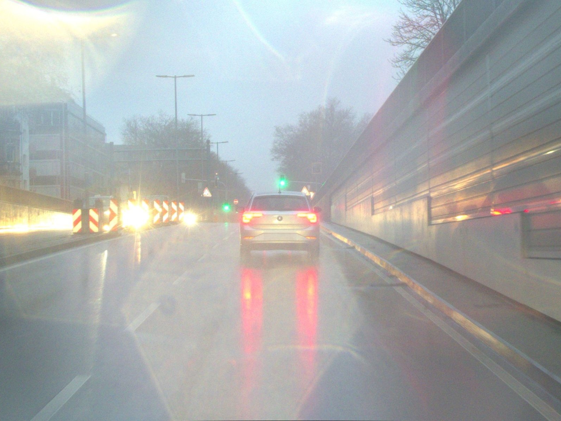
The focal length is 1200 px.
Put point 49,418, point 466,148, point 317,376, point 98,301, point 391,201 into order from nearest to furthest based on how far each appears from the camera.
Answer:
1. point 49,418
2. point 466,148
3. point 317,376
4. point 391,201
5. point 98,301

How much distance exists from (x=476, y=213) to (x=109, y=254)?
27.8m

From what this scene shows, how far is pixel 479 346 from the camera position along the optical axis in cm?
1128

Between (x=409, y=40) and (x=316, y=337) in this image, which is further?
(x=409, y=40)

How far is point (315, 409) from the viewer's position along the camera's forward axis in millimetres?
8375

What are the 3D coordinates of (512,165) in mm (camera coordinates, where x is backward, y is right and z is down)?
(-14121, 2722, -530)

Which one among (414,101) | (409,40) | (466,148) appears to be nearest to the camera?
(466,148)

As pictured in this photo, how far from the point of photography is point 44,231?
3646cm

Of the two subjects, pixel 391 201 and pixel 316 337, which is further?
pixel 391 201

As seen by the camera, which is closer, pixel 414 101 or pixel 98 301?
pixel 414 101

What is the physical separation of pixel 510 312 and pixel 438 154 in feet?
23.9

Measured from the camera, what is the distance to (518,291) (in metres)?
13.8

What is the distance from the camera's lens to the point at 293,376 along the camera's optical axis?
24.4 metres

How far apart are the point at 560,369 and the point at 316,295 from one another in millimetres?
15374

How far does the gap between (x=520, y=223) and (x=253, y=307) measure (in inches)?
451

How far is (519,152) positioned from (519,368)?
4.36 m

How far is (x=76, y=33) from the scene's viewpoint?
36.9m

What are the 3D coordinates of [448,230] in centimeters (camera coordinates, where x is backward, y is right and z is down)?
(-1962, 274, 32)

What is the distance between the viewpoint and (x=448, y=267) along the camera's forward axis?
65.2 feet

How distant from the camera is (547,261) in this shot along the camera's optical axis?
12.7 m

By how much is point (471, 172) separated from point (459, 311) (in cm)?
383

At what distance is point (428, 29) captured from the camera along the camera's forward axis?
69855 mm

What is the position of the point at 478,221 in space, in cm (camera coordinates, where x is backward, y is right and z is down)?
(-1641, 271, 15)
